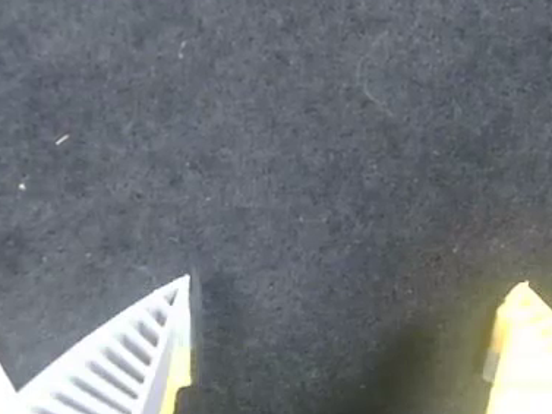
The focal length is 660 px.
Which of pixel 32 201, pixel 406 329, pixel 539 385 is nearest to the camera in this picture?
pixel 539 385

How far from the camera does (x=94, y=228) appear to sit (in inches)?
5.29

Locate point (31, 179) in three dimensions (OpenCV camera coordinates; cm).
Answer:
(-4.8, -0.5, 13.1)

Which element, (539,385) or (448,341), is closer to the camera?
(539,385)

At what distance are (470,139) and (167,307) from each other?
0.080 m

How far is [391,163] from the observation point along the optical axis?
0.146 meters

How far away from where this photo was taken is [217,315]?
0.142m

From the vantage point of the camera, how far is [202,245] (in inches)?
5.49

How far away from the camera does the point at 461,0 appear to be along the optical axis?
0.144 meters

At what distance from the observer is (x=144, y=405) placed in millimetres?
90

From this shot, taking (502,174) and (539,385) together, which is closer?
(539,385)

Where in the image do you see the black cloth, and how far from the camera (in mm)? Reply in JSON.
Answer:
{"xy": [255, 81], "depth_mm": 137}

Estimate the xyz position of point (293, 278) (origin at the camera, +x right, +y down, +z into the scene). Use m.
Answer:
(0.004, 0.016, 0.144)

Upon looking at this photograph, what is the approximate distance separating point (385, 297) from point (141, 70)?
0.238ft

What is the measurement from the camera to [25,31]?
0.417 feet

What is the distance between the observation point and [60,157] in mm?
131
